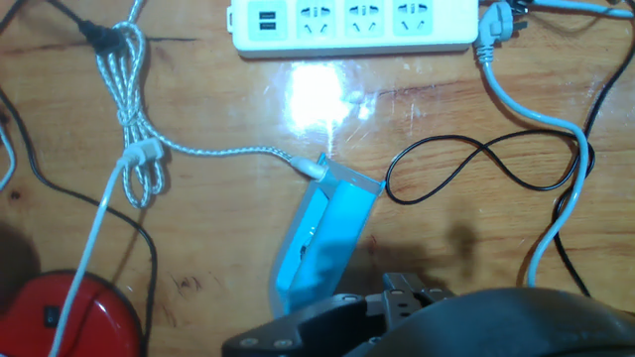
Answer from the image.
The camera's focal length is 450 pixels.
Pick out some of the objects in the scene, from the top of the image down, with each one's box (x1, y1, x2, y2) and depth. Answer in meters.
- white power strip: [227, 0, 478, 59]; 0.390 m
- white braided cable: [96, 0, 292, 208]; 0.412 m
- red round device: [0, 271, 141, 357]; 0.407 m

